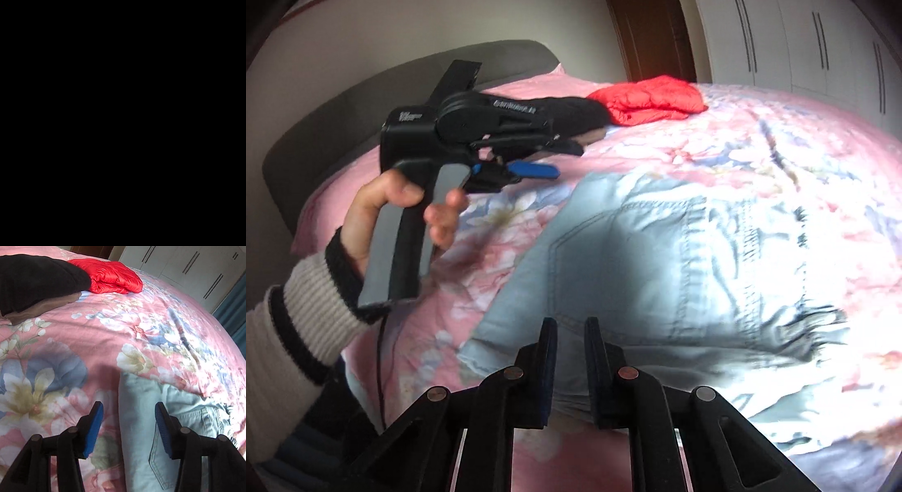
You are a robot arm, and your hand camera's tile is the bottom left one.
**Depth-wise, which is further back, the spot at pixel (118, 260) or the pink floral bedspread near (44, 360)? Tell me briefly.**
The spot at pixel (118, 260) is further away.

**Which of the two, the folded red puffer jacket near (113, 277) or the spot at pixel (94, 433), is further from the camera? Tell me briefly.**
The farther one is the folded red puffer jacket near (113, 277).

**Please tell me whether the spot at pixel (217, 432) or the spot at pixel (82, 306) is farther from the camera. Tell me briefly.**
The spot at pixel (82, 306) is deeper.

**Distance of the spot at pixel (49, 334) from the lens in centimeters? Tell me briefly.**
Close to 20.1 cm.

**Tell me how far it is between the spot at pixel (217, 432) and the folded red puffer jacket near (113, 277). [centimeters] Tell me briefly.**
Best guess: 44.9 cm.

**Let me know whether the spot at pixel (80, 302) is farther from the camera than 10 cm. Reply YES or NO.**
YES

